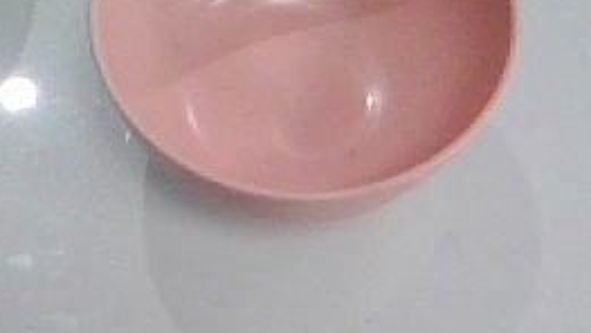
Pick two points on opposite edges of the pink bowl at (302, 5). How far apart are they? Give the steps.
Actual size ≈ 13.3 cm
Edges: (93, 22), (513, 22)
Size in pixels = 513 - 93 = 420 px
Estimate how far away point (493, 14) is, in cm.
35.2
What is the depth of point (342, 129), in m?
0.386
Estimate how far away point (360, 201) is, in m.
0.333
